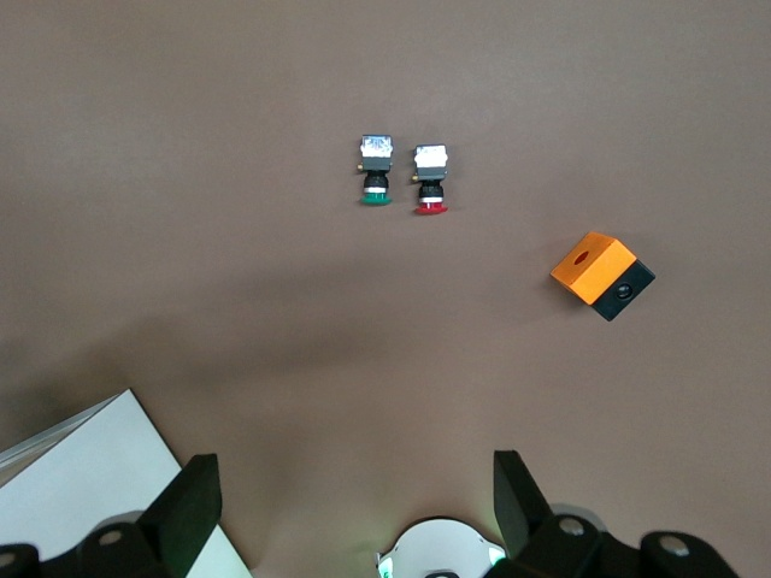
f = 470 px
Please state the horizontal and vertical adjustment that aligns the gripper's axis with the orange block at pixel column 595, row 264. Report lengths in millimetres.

242 millimeters to the right, 48 millimeters up

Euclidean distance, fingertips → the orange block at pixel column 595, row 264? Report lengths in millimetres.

429 millimeters

